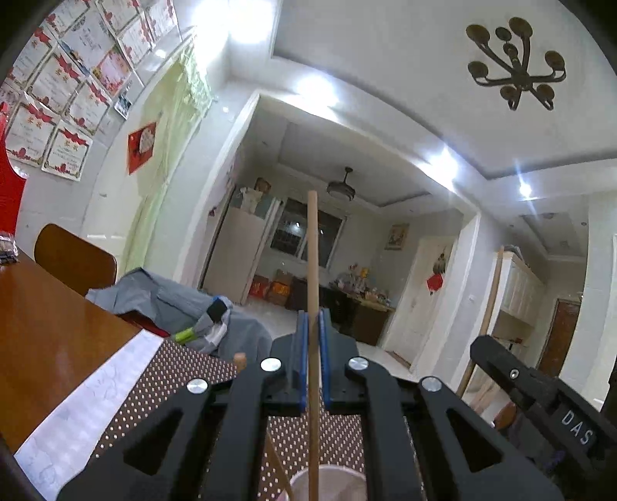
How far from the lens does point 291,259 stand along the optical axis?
4710mm

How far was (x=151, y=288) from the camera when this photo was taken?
0.50 m

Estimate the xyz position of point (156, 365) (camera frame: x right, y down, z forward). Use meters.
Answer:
(-0.260, 0.183, 0.311)

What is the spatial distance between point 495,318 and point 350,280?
293.3 cm

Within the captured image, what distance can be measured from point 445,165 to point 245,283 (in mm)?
3071

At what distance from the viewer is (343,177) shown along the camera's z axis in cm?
396.3

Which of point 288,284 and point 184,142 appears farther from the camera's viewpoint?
point 288,284

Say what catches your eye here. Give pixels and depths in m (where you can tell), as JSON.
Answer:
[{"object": "wooden table", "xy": [46, 328]}, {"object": "grey bag", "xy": [166, 301], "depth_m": 0.505}, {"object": "wooden chopstick", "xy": [312, 247], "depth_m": 0.148}, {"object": "brown chair", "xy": [73, 258]}, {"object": "pale cup", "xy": [339, 482]}]

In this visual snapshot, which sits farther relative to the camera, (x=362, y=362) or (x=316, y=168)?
(x=316, y=168)

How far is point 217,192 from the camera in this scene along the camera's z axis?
87.06 inches

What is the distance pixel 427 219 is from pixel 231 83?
3.54 m

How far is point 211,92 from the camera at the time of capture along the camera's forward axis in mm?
1578

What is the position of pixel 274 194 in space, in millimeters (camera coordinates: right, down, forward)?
(-694, -1223, 4504)

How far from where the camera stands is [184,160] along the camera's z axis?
1.76 m

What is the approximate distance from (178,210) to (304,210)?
3151 millimetres

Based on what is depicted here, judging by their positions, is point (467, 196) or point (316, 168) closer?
point (467, 196)

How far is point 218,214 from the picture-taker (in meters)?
2.78

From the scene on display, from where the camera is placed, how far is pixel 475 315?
8.589 feet
